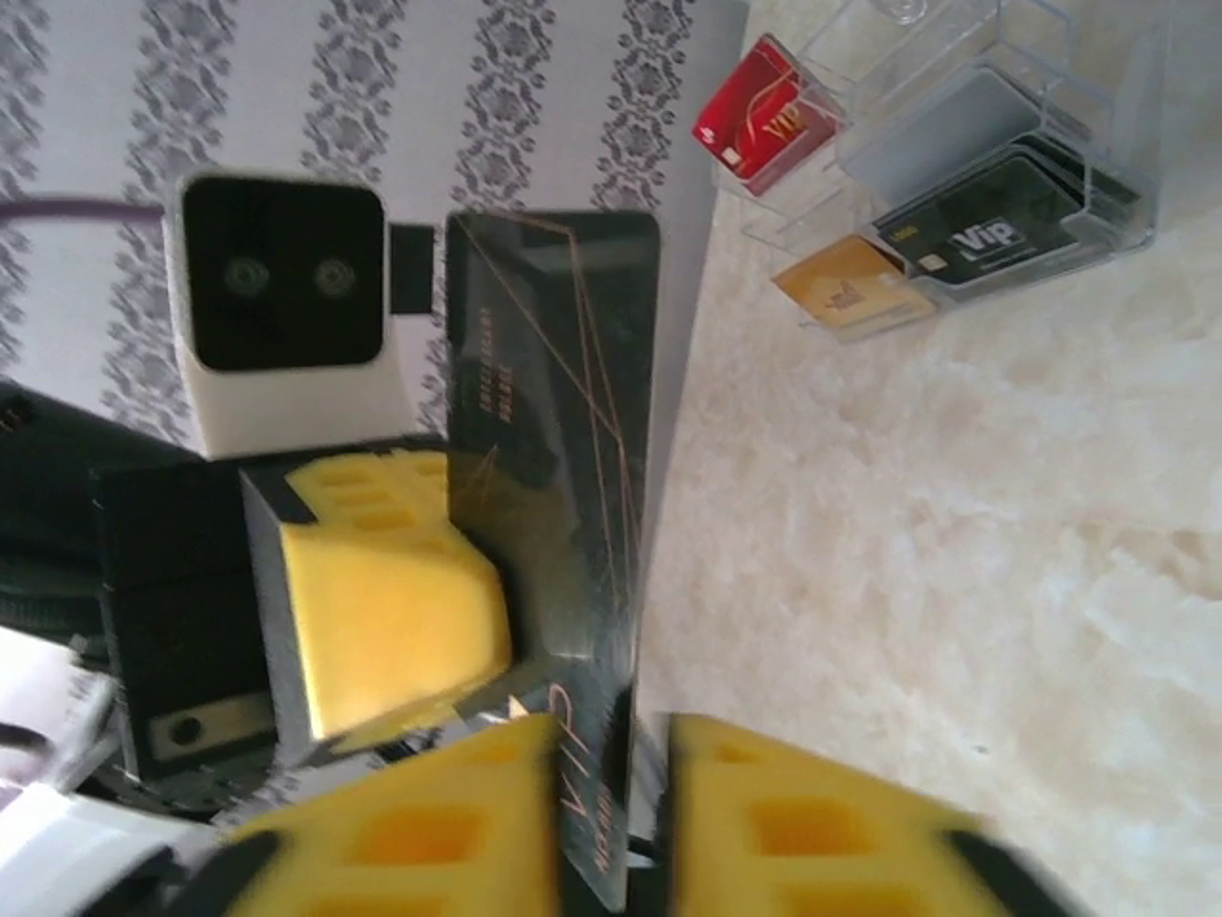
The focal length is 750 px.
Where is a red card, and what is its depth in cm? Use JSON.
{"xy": [757, 125], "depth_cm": 38.8}
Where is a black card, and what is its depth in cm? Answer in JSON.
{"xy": [995, 218], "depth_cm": 29.7}
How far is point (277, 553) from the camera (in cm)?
12.1
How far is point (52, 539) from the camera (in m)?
0.201
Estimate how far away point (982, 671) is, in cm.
31.6
